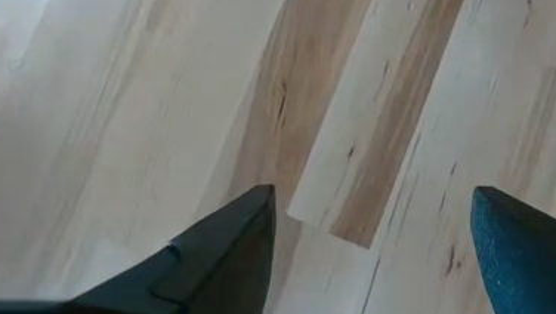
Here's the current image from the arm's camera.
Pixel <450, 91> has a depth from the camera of 22.9cm.
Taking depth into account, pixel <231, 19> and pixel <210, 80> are 3.5cm apart.
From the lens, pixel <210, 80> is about 26.2cm away.
